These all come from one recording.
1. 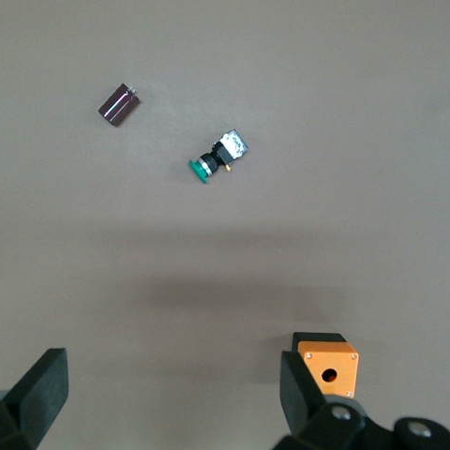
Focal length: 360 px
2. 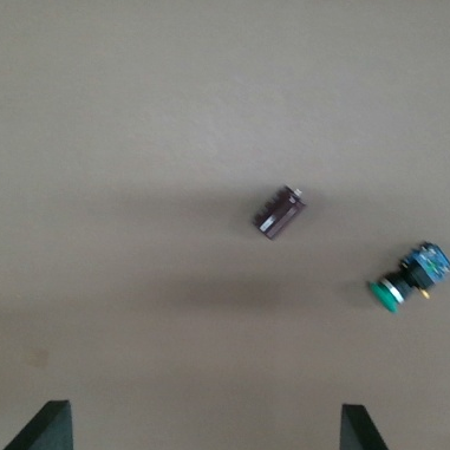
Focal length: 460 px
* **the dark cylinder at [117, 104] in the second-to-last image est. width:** 0.031 metres
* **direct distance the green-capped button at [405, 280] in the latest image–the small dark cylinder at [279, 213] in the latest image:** 0.148 metres
